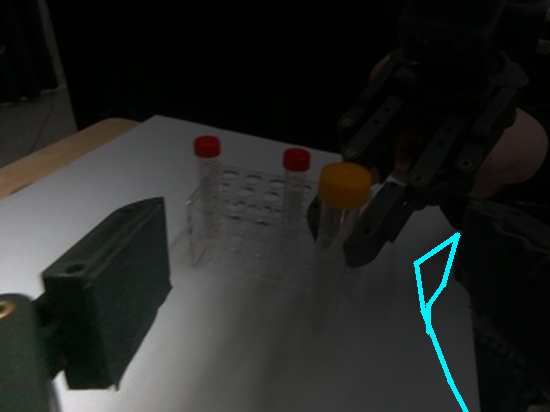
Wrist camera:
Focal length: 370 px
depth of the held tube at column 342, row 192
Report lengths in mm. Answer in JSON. {"value_mm": 147}
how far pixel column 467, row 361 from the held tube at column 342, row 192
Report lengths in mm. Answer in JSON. {"value_mm": 228}
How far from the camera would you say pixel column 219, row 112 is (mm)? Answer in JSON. {"value_mm": 1265}
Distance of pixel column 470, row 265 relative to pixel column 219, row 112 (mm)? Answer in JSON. {"value_mm": 1246}
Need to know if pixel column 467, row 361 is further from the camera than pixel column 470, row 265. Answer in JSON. {"value": true}
